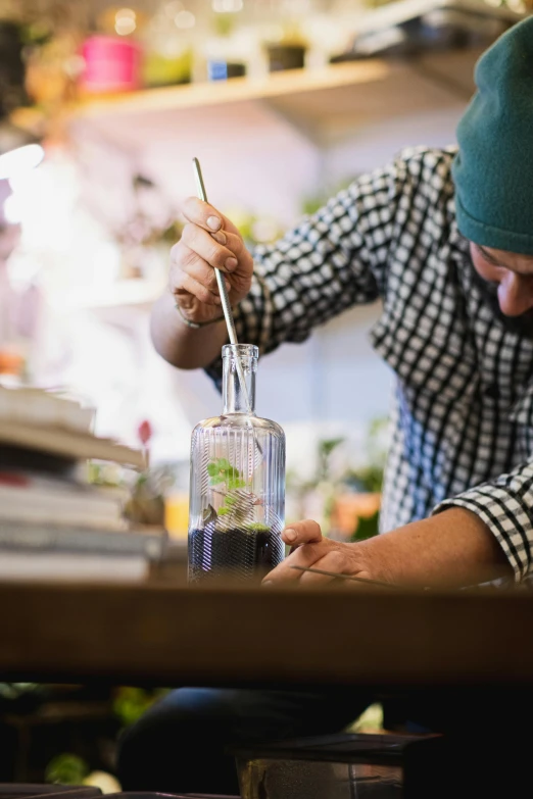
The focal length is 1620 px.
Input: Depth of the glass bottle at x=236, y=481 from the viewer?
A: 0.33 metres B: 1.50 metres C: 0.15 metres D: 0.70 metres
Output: B
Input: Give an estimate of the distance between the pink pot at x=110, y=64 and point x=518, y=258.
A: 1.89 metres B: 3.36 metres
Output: A
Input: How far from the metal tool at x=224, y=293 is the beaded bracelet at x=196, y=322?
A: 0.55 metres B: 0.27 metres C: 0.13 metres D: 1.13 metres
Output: C
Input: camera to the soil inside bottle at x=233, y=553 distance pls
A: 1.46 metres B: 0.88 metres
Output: A
